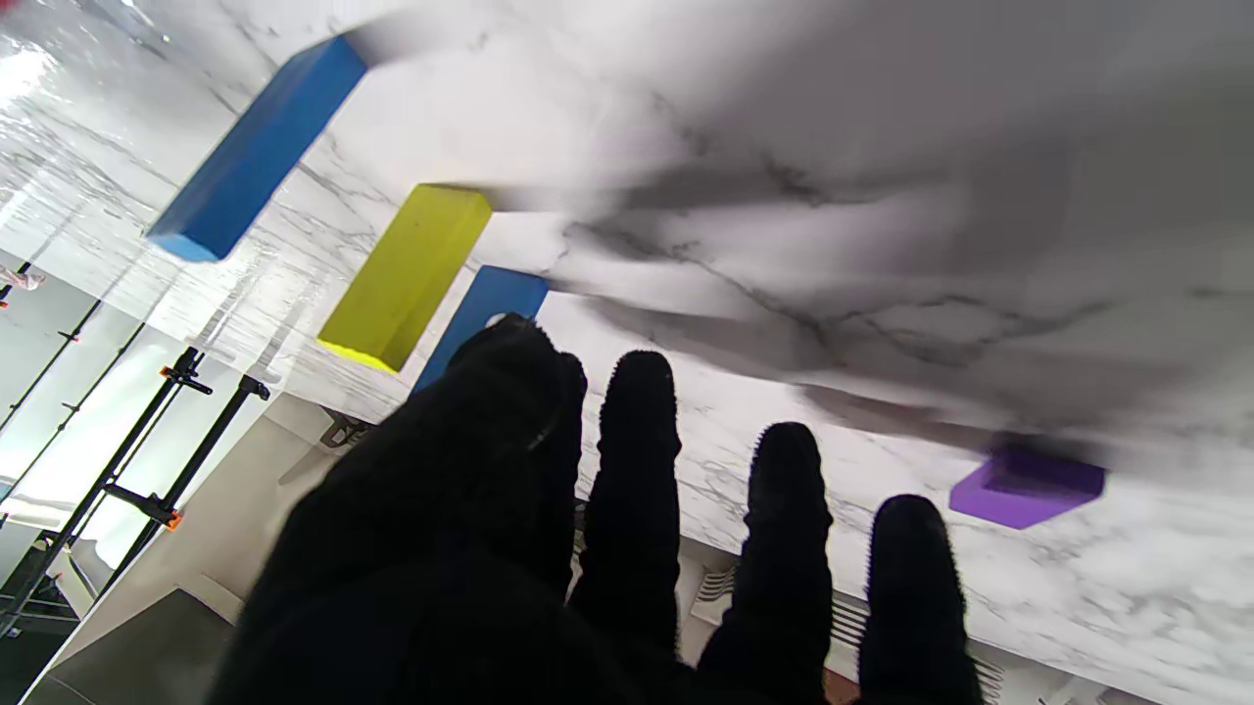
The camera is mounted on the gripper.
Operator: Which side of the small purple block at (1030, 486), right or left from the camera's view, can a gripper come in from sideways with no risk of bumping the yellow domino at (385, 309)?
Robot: right
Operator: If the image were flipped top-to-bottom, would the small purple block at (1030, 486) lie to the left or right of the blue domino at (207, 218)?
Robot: right
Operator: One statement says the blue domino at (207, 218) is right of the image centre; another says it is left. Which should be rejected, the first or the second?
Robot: the first
